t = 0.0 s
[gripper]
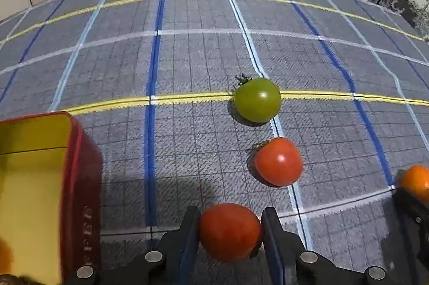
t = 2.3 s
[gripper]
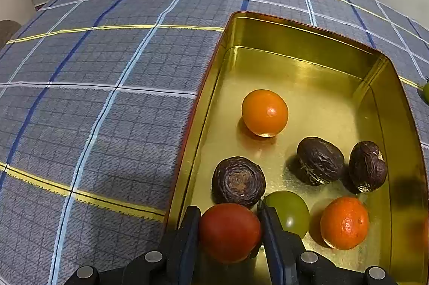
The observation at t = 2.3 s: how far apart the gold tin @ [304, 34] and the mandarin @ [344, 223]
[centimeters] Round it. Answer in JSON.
{"answer_cm": 18}

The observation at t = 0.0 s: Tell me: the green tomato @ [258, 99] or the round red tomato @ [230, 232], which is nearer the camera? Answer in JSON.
{"answer": "round red tomato"}

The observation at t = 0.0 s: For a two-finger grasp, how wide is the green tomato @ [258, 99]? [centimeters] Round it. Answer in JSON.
{"answer_cm": 4}

